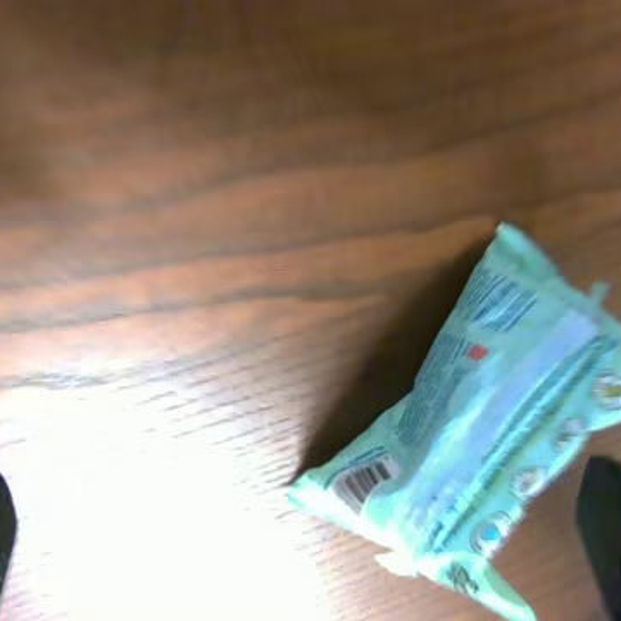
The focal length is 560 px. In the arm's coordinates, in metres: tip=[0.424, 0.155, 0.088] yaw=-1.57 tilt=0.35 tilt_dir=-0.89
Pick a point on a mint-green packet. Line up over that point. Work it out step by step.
Mint-green packet: pixel (539, 373)
Spot straight below the gripper: (203, 352)
Offset right in the image ≈ 0.087 m
Offset up in the image ≈ 0.003 m
Image right, in the arm's axes = (cos(yaw), sin(yaw)) = (cos(-1.57), sin(-1.57)) = (0.001, -1.000)
Image up, in the arm's axes = (-sin(yaw), cos(yaw)) = (1.000, 0.001)
Move = offset right × image right + offset up × image up = 0.087 × (0.001, -1.000) + 0.003 × (1.000, 0.001) = (0.003, -0.087) m
Target = tip + move = (0.424, 0.155) + (0.003, -0.087) = (0.427, 0.068) m
Distance to move = √(0.003² + (-0.087)²) = 0.087 m
Lined up already (within 0.02 m)? 0.087 ≥ 0.02, so no
